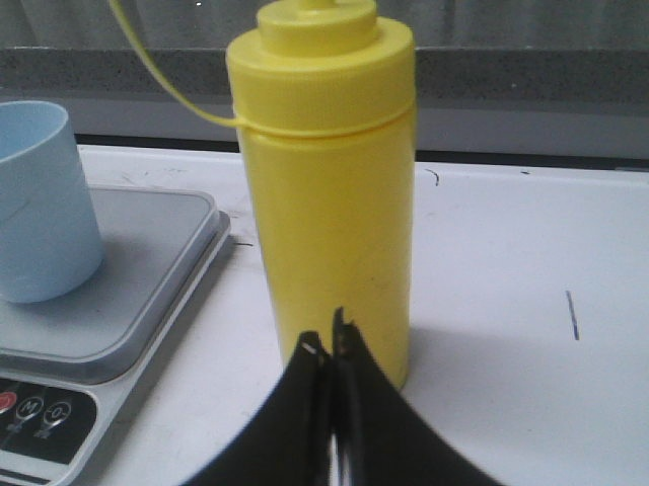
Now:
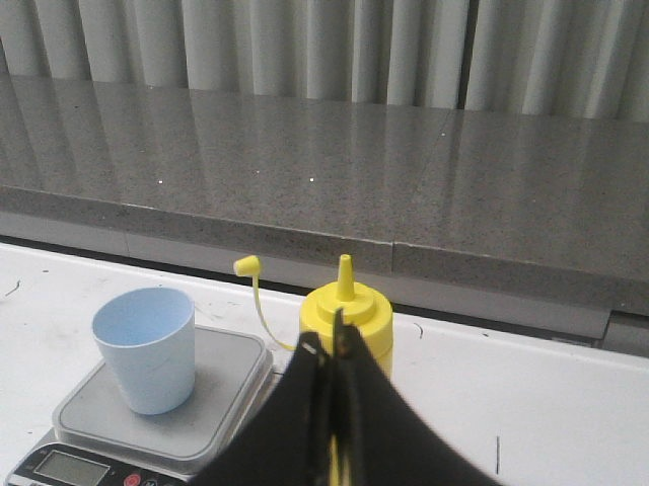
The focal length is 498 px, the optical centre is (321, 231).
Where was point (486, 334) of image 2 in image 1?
[525, 172]
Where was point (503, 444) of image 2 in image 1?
[578, 300]
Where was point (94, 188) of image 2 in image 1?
out of view
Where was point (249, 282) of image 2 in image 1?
[200, 146]
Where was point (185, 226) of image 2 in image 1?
[96, 69]
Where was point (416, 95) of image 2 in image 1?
out of view
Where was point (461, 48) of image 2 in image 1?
out of view
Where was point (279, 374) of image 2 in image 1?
[243, 243]
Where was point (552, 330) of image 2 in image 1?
[615, 157]
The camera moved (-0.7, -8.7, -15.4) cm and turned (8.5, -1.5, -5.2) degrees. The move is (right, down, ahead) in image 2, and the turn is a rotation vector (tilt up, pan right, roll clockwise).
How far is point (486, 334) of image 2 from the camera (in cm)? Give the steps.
In image 1: (525, 172)
Lens distortion: small
Corrected for the turn = (525, 172) rotated by (-8.5, 1.5, 5.2) degrees = (541, 265)
Shift in y = 265 - 334 = -69 px
Pixels from centre = 265 - 231 = 34 px
Depth = (focal length * move down - pixels from centre * move ahead) / shift = (498 * (-8.7) - 34 * (-15.4)) / (-69) = (-4332.6 - (-523.6)) / (-69) = -3809 / (-69) = 55.2 cm
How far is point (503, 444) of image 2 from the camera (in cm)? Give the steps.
In image 1: (578, 300)
Lens distortion: small
Corrected for the turn = (578, 300) rotated by (-8.5, 1.5, 5.2) degrees = (593, 404)
Shift in x = 593 - 503 = 90 px
Pixels from centre = 593 - 321 = 272 px
Depth = (focal length * move right - pixels from centre * move ahead) / shift = (498 * (-0.7) - 272 * (-15.4)) / 90 = (-348.6 - (-4188.8)) / 90 = 3840.2 / 90 = 42.7 cm
